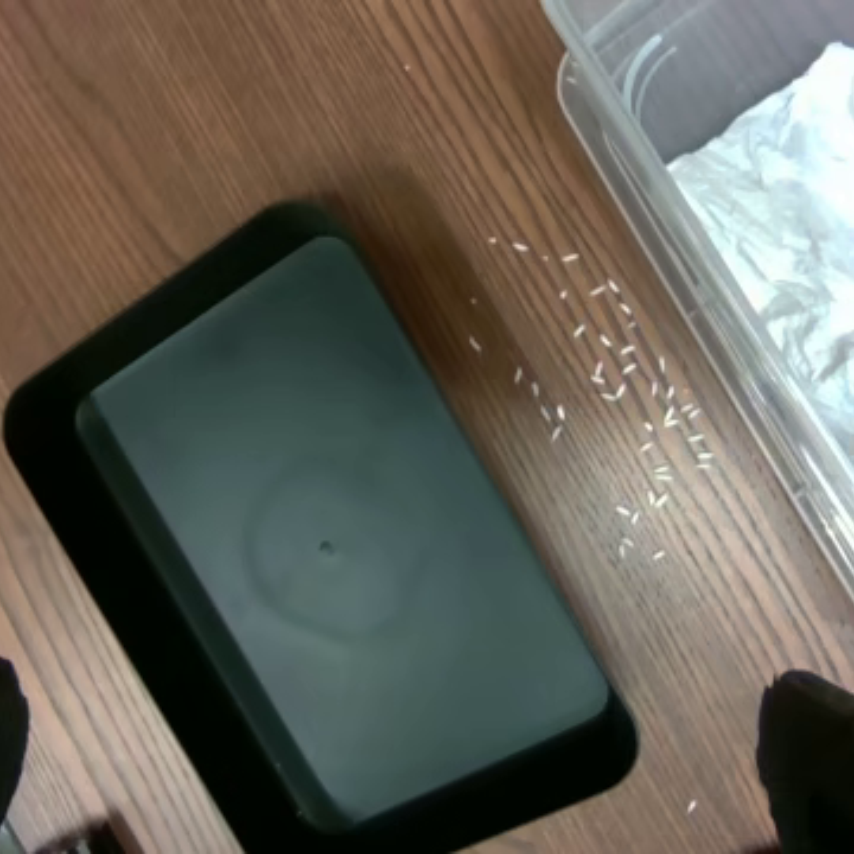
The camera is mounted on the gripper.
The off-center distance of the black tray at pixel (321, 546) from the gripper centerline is 3.5 centimeters to the left.
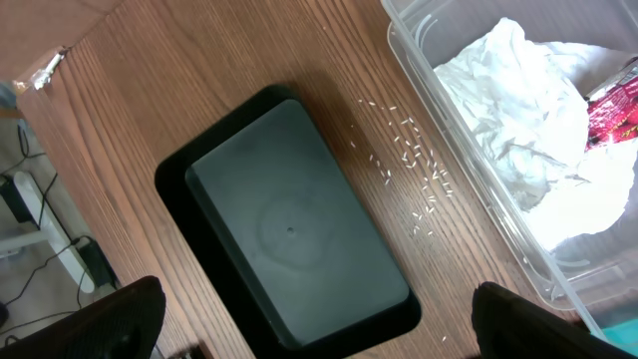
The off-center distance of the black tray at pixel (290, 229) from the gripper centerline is 3.3 centimeters to the left.
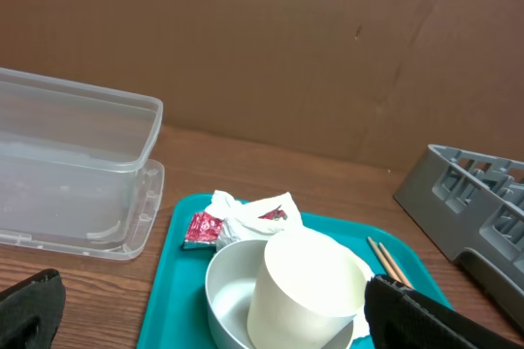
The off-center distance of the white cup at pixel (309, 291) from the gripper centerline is 6.0 centimeters to the right.
